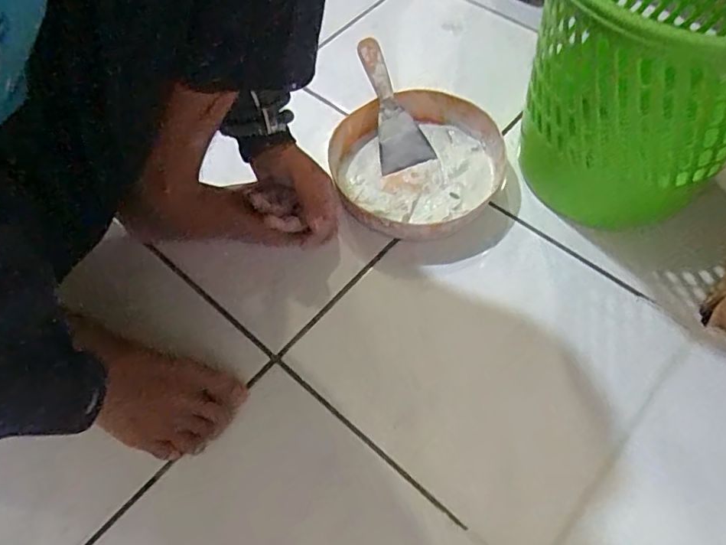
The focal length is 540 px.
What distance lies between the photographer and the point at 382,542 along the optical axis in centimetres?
46.3

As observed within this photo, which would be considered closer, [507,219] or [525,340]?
[525,340]

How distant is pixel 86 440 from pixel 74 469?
2.5 cm

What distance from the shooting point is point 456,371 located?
530mm

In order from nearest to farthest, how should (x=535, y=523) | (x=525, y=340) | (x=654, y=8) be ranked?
1. (x=535, y=523)
2. (x=525, y=340)
3. (x=654, y=8)

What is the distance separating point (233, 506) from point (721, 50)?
53.1 centimetres

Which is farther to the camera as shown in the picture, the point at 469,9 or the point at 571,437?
the point at 469,9

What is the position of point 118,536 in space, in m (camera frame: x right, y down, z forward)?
(-0.211, 0.228, 0.464)

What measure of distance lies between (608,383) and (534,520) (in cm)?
14.7

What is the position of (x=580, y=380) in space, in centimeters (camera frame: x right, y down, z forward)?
(20.4, 10.2, 51.2)

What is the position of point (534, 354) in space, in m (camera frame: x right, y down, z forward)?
(0.166, 0.080, 0.527)

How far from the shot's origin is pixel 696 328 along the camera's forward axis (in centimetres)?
53.4

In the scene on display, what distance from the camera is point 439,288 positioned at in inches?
22.55

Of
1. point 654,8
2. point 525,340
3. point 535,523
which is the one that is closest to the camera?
point 535,523

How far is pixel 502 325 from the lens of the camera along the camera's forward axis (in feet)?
1.800

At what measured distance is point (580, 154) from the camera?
525 millimetres

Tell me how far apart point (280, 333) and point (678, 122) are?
1.337 ft

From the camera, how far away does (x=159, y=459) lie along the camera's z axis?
0.492 meters

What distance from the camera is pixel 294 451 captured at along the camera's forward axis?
0.506 metres

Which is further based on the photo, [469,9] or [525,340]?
[469,9]

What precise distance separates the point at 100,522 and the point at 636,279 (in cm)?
55.9

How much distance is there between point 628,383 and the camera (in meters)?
0.513

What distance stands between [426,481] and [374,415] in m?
0.075
